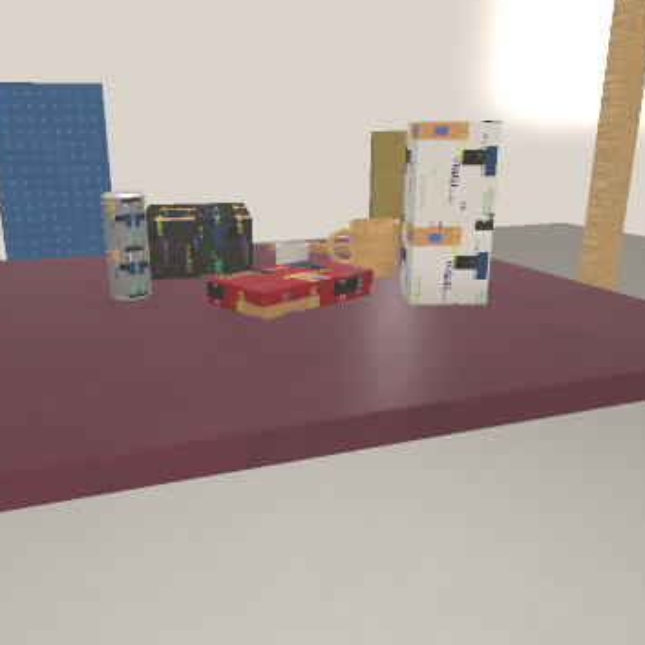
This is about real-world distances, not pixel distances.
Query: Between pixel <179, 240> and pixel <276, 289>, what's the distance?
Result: 25.7 centimetres
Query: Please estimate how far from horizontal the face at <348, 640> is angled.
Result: 0 degrees
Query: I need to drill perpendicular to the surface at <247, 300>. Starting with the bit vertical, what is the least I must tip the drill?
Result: 89 degrees
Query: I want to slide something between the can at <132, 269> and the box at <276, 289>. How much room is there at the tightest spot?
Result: 8.5 centimetres
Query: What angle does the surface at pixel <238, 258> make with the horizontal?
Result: 90 degrees
